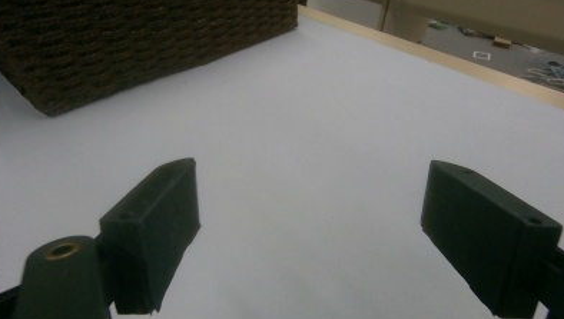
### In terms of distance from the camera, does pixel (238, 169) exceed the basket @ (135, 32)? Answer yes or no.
No.

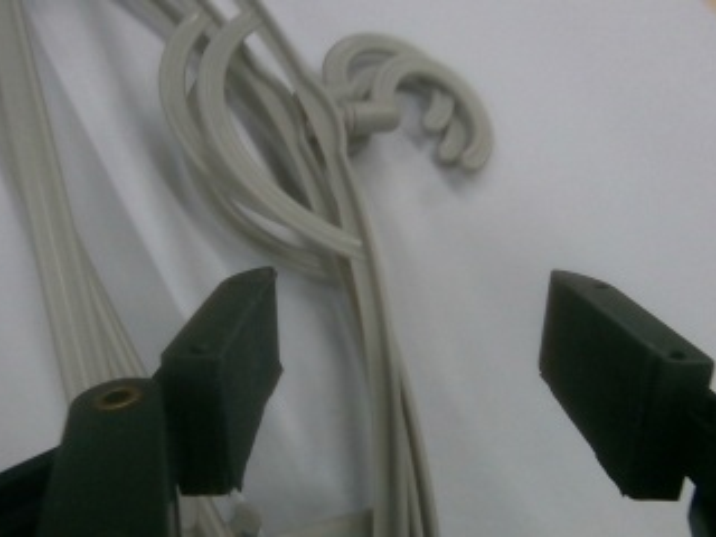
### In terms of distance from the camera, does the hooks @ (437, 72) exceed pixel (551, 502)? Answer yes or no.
Yes.

